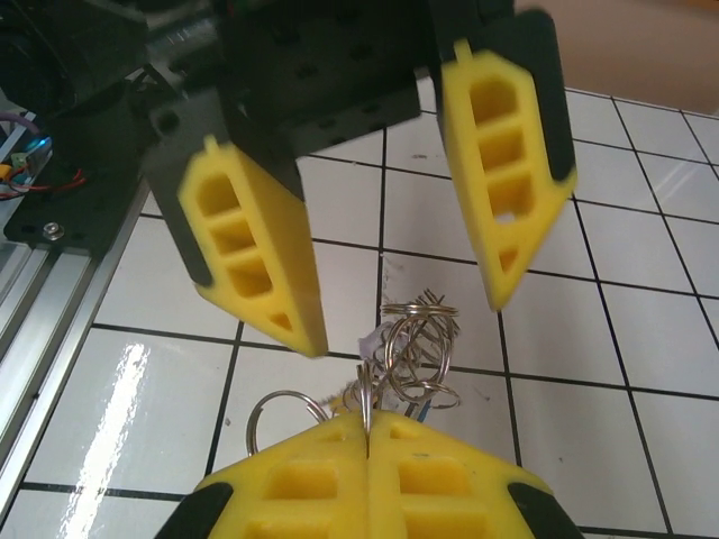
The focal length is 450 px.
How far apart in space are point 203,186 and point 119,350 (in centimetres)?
22.7

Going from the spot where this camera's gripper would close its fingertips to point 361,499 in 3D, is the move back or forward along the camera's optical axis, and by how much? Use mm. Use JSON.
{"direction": "back", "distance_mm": 33}

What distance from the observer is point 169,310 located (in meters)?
0.32

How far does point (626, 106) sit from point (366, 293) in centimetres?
47.0

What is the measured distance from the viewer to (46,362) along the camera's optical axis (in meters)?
0.28

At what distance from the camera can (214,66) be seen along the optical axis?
122mm

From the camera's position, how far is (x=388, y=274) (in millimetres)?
364

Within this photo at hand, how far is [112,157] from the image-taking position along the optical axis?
34.8cm

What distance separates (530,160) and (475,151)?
0.01m

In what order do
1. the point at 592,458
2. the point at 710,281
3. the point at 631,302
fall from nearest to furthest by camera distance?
the point at 592,458 < the point at 631,302 < the point at 710,281

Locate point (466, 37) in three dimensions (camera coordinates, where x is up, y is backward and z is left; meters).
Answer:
(0.054, -0.101, -0.025)

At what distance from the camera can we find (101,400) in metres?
0.28

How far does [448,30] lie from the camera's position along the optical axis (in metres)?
0.10

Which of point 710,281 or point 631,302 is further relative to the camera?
point 710,281

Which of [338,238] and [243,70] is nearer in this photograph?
[243,70]

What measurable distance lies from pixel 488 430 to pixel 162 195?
0.27 m

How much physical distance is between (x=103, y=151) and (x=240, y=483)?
35.3cm

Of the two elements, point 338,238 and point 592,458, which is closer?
point 592,458

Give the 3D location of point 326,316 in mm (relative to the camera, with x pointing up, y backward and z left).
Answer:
(-31, -334, 25)

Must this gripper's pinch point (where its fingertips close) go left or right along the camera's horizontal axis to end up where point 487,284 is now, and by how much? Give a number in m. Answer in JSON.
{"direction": "right", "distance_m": 0.033}

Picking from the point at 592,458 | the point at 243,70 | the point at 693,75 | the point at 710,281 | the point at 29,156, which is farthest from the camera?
the point at 693,75

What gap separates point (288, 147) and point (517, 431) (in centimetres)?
25.5

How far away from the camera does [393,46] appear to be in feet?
0.41

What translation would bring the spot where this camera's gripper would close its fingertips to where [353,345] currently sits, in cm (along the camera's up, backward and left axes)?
(-1.8, -23.2, 0.6)

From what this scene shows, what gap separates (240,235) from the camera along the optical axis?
0.12 metres

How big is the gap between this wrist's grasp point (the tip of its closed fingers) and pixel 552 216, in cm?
6.7

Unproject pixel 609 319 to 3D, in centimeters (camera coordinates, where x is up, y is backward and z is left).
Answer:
(-3.9, -37.7, -21.4)
